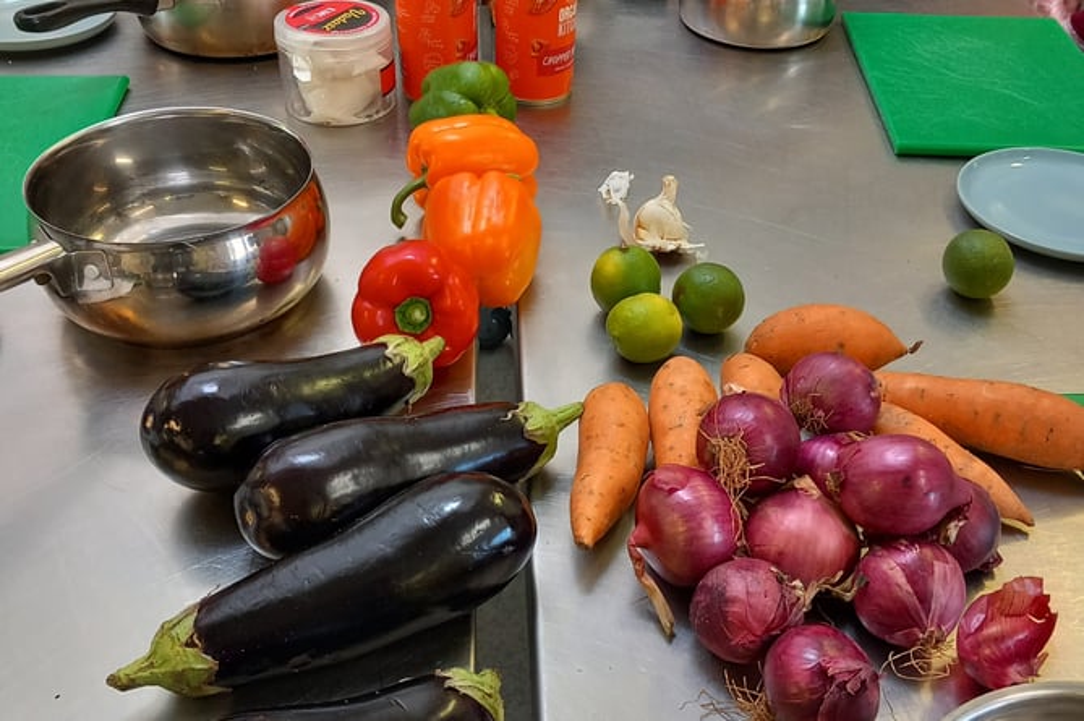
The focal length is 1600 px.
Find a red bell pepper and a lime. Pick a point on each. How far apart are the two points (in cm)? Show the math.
Red bell pepper: pixel (417, 298), depth ≈ 105.4 cm
Lime: pixel (977, 263), depth ≈ 112.5 cm
Gap in the image plane ≈ 39.0 cm
Depth gap = 112.5 − 105.4 = 7.1 cm
Distance = √(gap in the image plane² + depth gap²) = √(39.0² + 7.1²) = 39.6 cm
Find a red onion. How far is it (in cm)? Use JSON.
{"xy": [681, 530], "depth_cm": 89.7}
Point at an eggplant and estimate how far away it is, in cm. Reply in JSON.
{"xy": [349, 590], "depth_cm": 84.8}
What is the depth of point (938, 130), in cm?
134.7
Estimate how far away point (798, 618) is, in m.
0.874
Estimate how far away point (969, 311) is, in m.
1.151
